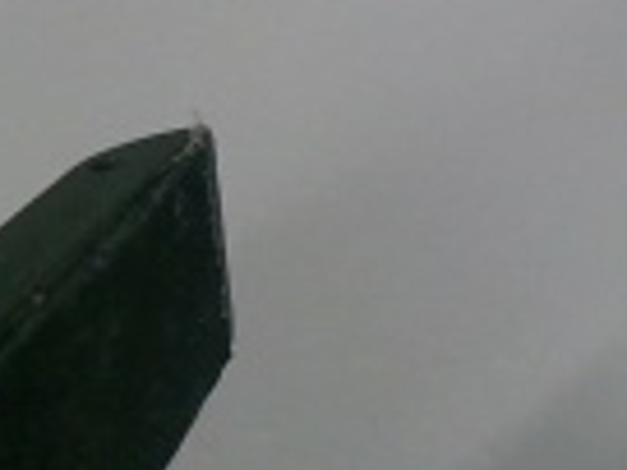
[request] For this image, determine the depth of point (48, 384). I need it in cm.
[reply] I'd say 7.4 cm.
[request] Say the depth of point (532, 320). I need it in cm.
[reply] It's roughly 15.3 cm from the lens.
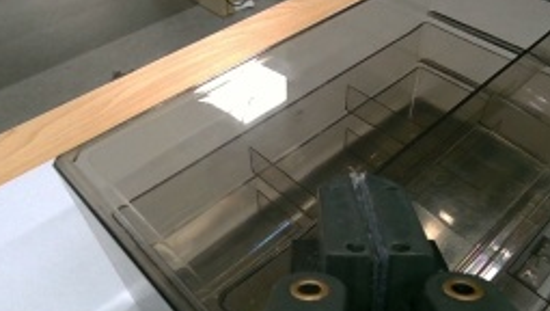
[request] For this image, determine the depth of point (244, 236). I need it in cm.
[reply] I'd say 24.4 cm.
[request] Say the depth of point (339, 204). I need it in cm.
[reply] It's roughly 10.4 cm from the lens.
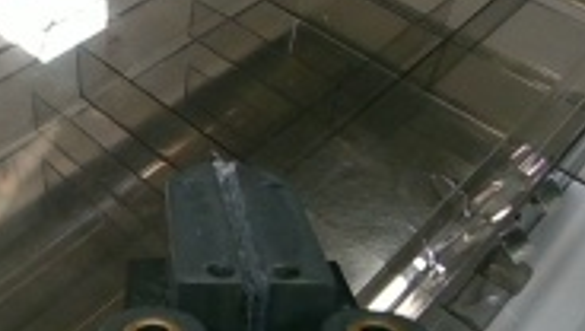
[request] For this image, determine the depth of point (287, 281). I need it in cm.
[reply] I'd say 8.2 cm.
[request] Say the depth of point (526, 310). I need it in cm.
[reply] It's roughly 24.9 cm from the lens.
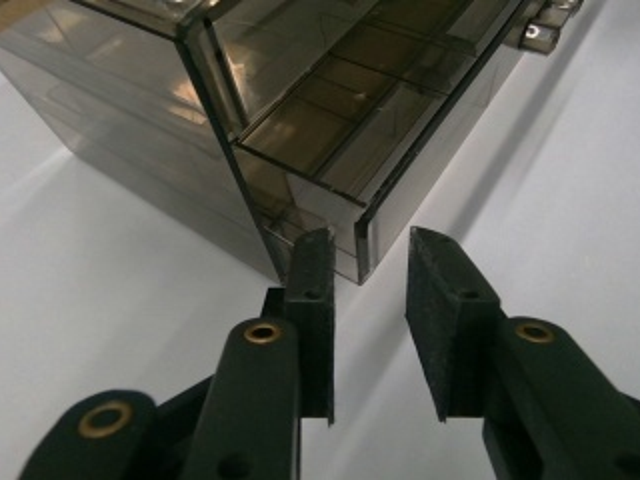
[request] For this image, determine the depth of point (493, 169). I need it in cm.
[reply] I'd say 18.2 cm.
[request] Say the depth of point (27, 75). I need it in cm.
[reply] It's roughly 15.3 cm from the lens.
